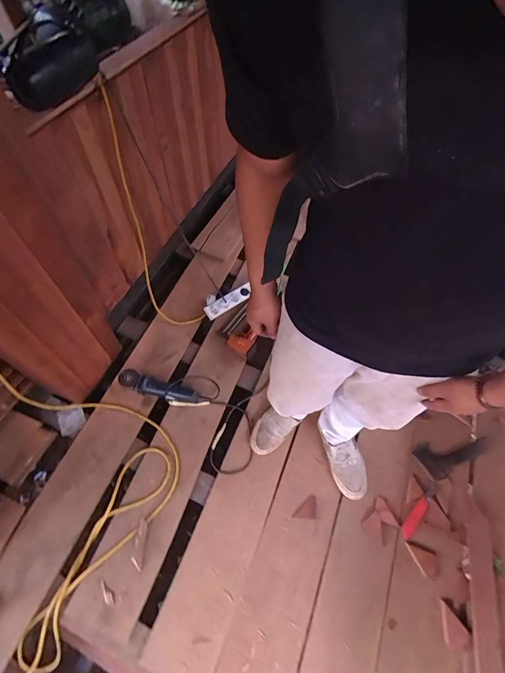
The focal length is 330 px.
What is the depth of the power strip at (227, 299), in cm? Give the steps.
Edges: (204, 313), (250, 285)
Real span ≈ 23.2 cm
Apparent span = √((250 - 204)² + (313 - 285)²) = 54 px
Depth = focal length · real span / apparent span = 330 · 23.2 / 54 = 141.8 cm
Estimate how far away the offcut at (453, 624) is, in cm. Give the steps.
Edges: (439, 602), (471, 644)
Real span ≈ 14.7 cm
Apparent span = √((471 - 439)² + (644 - 602)²) = 53 px
Depth = focal length · real span / apparent span = 330 · 14.7 / 53 = 91.5 cm
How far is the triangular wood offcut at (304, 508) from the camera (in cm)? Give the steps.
Edges: (292, 514), (316, 514)
Real span ≈ 8.0 cm
Apparent span = 316 - 292 = 24 px
Depth = focal length · real span / apparent span = 330 · 8.0 / 24 = 110.0 cm
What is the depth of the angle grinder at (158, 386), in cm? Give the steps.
Edges: (120, 372), (209, 404)
Real span ≈ 35.0 cm
Apparent span = √((209 - 120)² + (404 - 372)²) = 95 px
Depth = focal length · real span / apparent span = 330 · 35.0 / 95 = 121.6 cm
